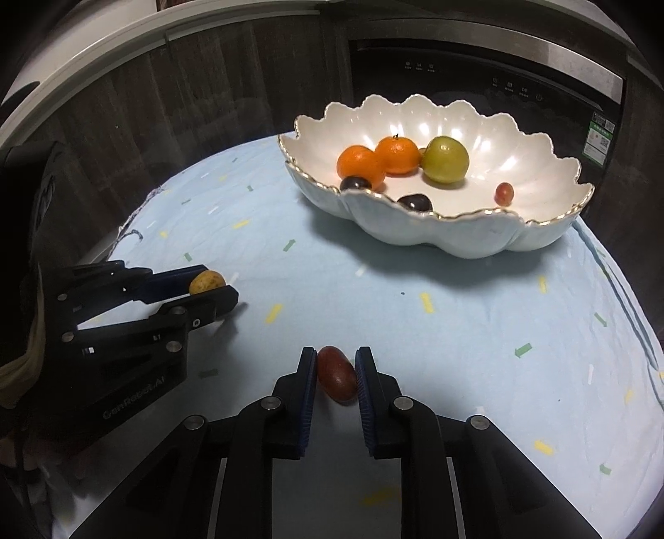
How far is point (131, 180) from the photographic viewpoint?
351mm

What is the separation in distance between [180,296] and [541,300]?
259 mm

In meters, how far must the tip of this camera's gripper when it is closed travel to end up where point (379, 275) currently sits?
0.066

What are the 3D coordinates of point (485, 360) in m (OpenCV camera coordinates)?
(0.085, 0.041, 0.122)

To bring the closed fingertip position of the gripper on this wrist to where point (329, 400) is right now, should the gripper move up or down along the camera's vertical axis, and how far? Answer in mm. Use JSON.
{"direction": "down", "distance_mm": 22}

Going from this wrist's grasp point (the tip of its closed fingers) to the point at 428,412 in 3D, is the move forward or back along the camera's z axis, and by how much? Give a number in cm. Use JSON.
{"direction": "back", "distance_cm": 6.0}

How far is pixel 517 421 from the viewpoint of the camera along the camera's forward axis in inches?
3.76

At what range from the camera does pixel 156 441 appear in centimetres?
10.7

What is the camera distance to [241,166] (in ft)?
1.024

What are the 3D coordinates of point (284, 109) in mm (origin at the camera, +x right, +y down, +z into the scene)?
(-113, -409, 482)

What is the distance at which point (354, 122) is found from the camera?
26.2 centimetres

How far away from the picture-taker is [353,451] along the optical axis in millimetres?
104

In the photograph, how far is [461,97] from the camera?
33.6 cm

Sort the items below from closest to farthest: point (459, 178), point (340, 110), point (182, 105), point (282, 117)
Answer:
point (459, 178), point (340, 110), point (182, 105), point (282, 117)

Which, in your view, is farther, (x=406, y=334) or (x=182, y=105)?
(x=182, y=105)

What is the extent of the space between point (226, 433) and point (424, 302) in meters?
0.129

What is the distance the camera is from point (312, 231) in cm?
20.5

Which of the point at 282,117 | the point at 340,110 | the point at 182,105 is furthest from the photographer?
the point at 282,117

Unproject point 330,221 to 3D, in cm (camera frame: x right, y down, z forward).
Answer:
(-0.3, -5.5, 21.1)

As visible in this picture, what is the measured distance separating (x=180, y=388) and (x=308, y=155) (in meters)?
0.214

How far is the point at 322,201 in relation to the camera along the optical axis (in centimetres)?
16.3

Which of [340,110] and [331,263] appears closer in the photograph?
[331,263]

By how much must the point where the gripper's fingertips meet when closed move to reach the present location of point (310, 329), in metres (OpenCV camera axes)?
(-0.015, -0.011, 0.020)

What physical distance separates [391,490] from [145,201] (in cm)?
42.9

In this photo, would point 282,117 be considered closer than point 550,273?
No

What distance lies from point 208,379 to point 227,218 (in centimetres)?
16.2

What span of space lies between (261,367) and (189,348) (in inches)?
2.24
